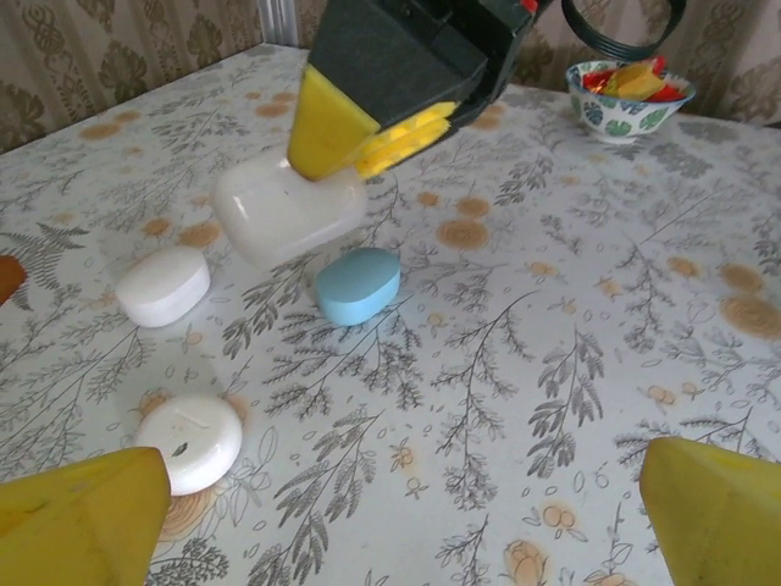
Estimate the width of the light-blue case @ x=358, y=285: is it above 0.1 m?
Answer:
Nope.
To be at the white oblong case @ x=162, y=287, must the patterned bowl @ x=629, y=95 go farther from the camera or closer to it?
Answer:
Closer.
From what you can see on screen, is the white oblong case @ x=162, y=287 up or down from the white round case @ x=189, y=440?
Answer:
Up.
